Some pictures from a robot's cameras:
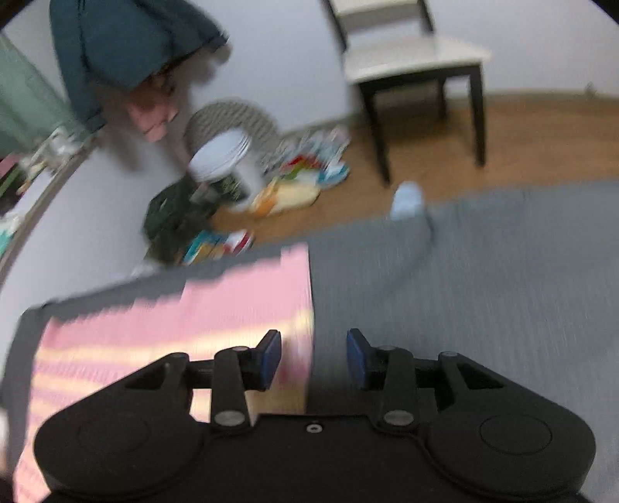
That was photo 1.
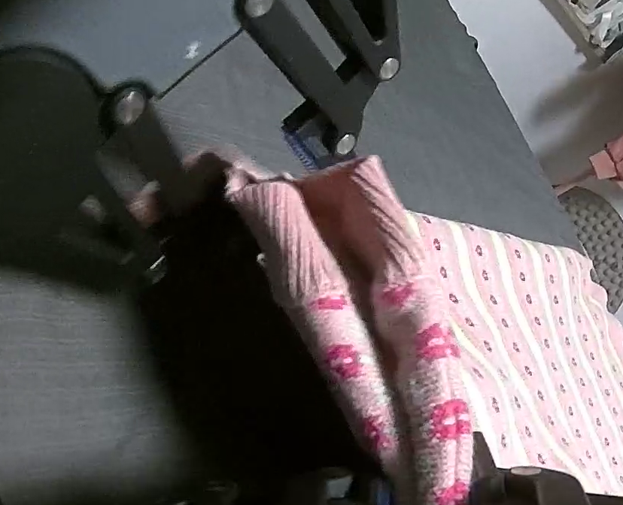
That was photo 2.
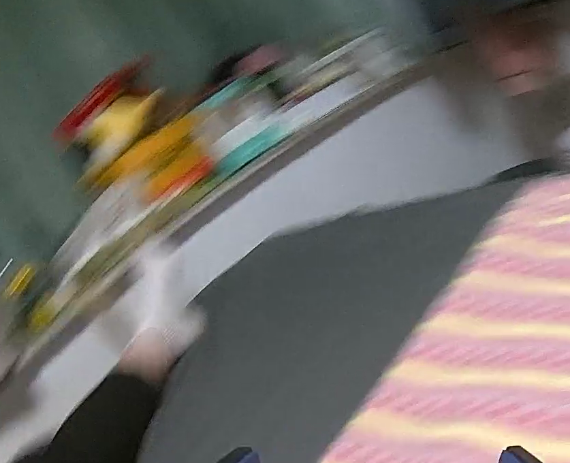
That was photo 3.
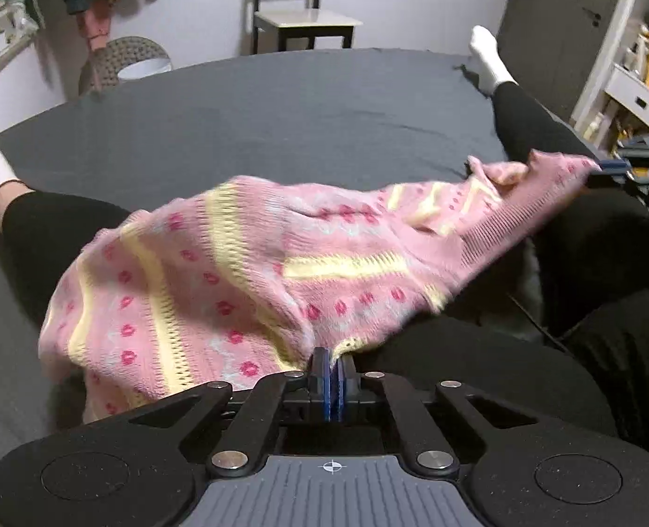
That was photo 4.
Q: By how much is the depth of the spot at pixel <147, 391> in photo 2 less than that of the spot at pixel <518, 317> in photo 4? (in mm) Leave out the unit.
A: 161
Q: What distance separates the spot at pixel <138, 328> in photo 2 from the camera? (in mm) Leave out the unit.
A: 186
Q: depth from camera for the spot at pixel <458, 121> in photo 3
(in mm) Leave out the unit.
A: 1456
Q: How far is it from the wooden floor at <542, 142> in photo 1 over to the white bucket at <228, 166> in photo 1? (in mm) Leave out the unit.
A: 1218
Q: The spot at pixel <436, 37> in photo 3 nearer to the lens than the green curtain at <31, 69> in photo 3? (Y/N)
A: Y
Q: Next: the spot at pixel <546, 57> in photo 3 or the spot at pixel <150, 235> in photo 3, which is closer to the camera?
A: spot at pixel <150, 235> in photo 3
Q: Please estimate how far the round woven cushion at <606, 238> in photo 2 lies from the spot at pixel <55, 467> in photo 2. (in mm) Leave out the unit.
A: 1708
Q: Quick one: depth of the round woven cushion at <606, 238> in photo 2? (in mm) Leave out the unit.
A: 1540
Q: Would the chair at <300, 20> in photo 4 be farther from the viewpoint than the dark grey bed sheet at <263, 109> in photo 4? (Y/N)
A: Y
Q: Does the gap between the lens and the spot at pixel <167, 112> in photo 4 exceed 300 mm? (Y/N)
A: Y
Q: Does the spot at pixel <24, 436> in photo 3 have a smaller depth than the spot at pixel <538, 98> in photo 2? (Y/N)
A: Y
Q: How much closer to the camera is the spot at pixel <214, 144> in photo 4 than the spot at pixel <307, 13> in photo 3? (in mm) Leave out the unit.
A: 1001
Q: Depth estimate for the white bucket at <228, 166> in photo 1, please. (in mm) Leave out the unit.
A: 956
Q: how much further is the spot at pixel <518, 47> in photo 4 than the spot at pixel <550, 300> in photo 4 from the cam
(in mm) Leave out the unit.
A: 1981
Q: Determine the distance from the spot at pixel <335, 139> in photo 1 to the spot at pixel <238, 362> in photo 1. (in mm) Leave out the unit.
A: 1134
